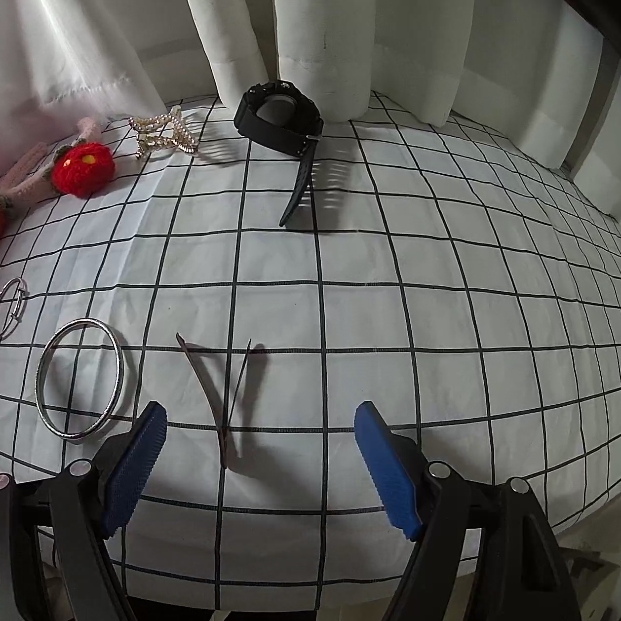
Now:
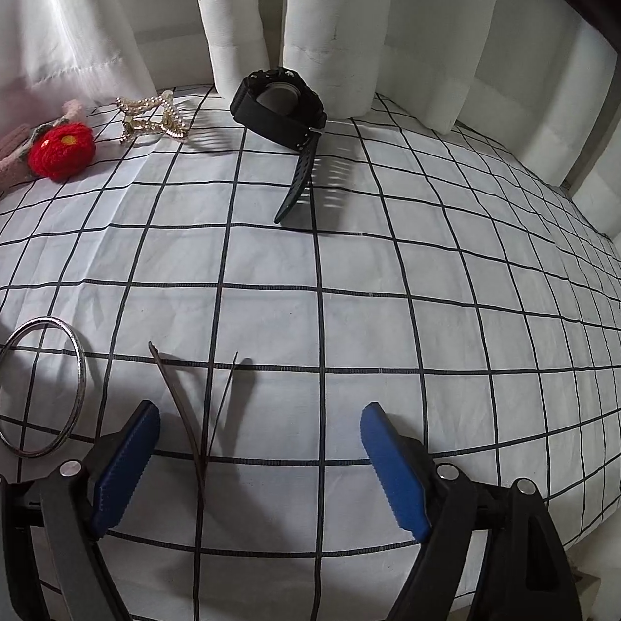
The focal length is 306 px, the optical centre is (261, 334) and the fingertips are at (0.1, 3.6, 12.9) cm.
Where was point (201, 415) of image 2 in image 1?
[222, 392]
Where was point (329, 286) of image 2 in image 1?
[329, 279]
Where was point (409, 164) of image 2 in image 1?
[404, 160]
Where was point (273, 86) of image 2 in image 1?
[271, 98]
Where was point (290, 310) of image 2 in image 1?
[294, 301]
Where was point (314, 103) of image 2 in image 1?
[311, 110]
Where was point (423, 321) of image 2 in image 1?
[415, 305]
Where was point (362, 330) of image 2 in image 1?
[358, 315]
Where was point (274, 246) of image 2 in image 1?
[279, 247]
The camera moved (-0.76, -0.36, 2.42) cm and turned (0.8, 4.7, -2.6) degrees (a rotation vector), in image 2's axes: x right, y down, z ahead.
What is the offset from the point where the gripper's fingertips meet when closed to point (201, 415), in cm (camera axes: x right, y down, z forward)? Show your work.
Same point in image 1: (222, 392)
Lens distortion: too large to triangulate
Depth by eye ≈ 11.9 cm
Right of the camera ≈ -2.4 cm
Down from the camera ≈ 3.3 cm
Offset = (right, down, depth) - fingertips = (-2.4, 3.3, 11.9) - (0.1, 3.6, 12.9) = (-2.5, -0.3, -1.0) cm
Is that point where the fingertips would close? maybe
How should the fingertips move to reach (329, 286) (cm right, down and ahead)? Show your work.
Same point in image 1: (329, 279)
Lens distortion: small
Without the rotation = (329, 279) rotated by (-0.8, -4.7, 2.6) degrees = (305, 287)
Disparity in x = 305 - 329 = -24 px
Pixels from centre = 305 - 261 = 44 px
Depth = (focal length · move right - pixels from centre · move ahead) / disparity = (306 · (-0.76) - 44 · 2.42) / (-24) = (-232.56 - 106.48) / (-24) = -339.04 / (-24) = 14.1 cm
Right of the camera ≈ 3.3 cm
Down from the camera ≈ -2.3 cm
Offset = (right, down, depth) - fingertips = (3.3, -2.3, 14.1) - (0.1, 3.6, 12.9) = (3.2, -5.9, 1.2) cm
Is that point where the fingertips would close? no
